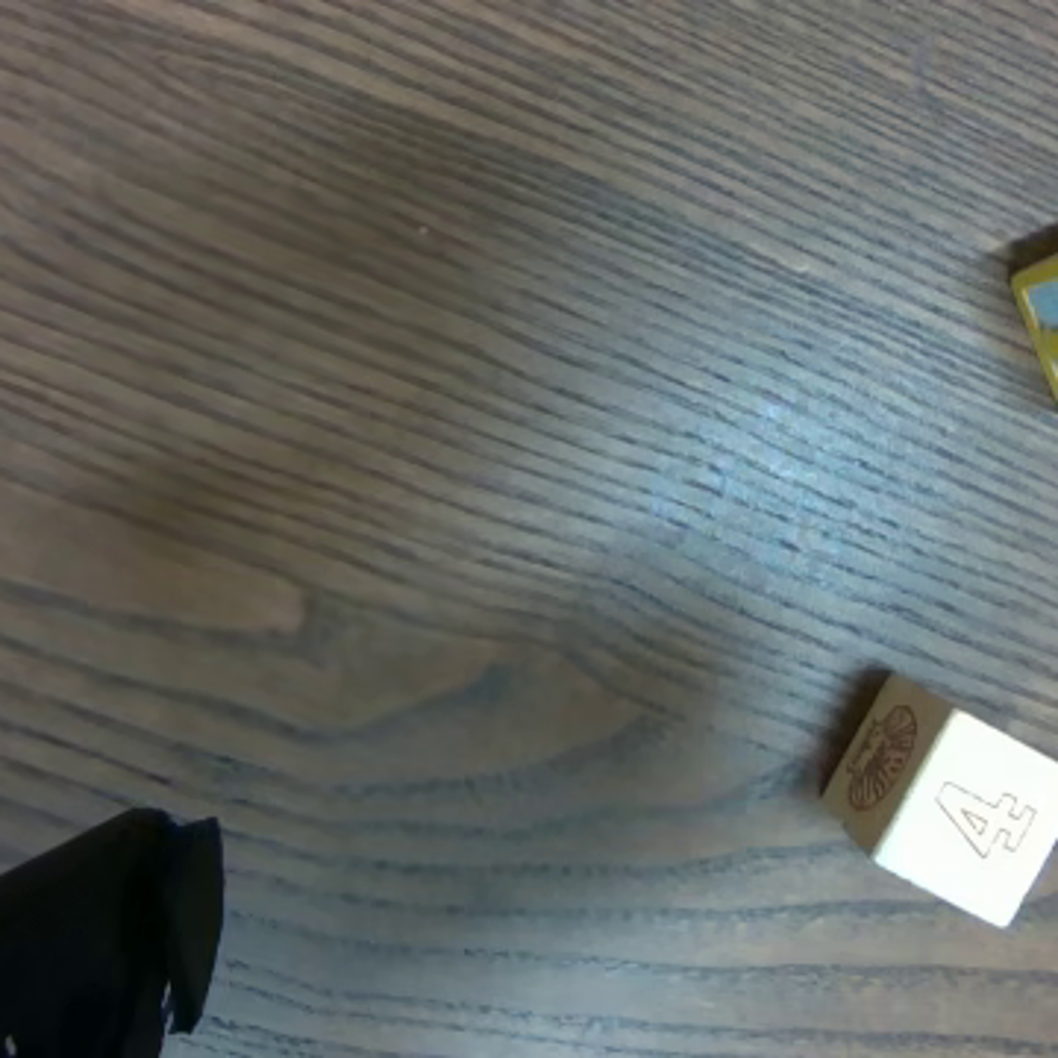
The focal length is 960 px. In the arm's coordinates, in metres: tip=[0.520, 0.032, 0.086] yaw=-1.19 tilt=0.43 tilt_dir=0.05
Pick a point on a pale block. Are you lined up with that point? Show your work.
Pale block: at (950, 797)
Spot straight below the gripper: (579, 686)
Error right in the picture ≈ 0.061 m
Error up in the picture ≈ -0.014 m
Picture right, in the arm's axes = (cos(yaw), sin(yaw)) = (cos(-1.19), sin(-1.19)) = (0.372, -0.928)
Picture up, in the arm's axes = (-sin(yaw), cos(yaw)) = (0.928, 0.372)
Move = error right × picture right + error up × picture up = 0.061 × (0.372, -0.928) + (-0.014) × (0.928, 0.372) = (0.010, -0.062) m
New position = tip + move = (0.520, 0.032) + (0.010, -0.062) = (0.530, -0.030) m
Length of the move = √(0.010² + (-0.062)²) = 0.063 m
Lined up (within 0.02 m)? 0.063 ≥ 0.02, so no
